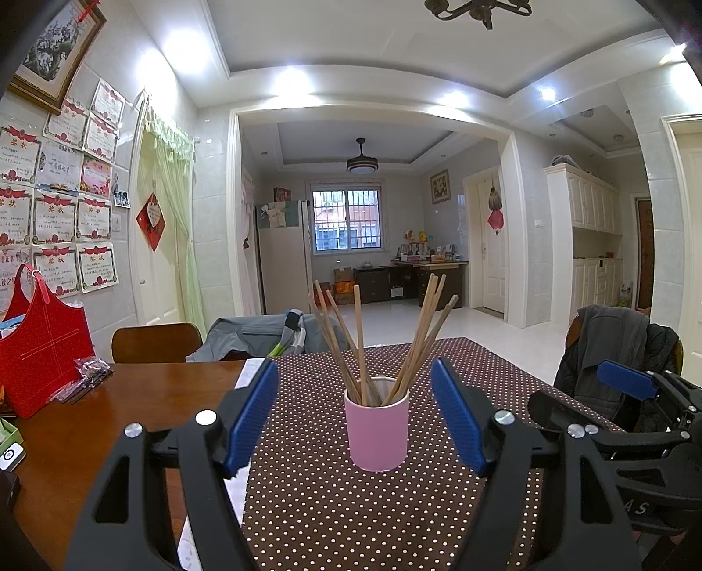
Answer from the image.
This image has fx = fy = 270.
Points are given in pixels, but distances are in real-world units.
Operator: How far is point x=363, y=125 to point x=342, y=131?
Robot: 0.34 metres
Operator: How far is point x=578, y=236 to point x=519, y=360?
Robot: 1.99 metres
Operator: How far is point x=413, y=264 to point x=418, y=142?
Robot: 2.04 metres
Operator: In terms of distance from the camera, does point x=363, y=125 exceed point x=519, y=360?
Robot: Yep
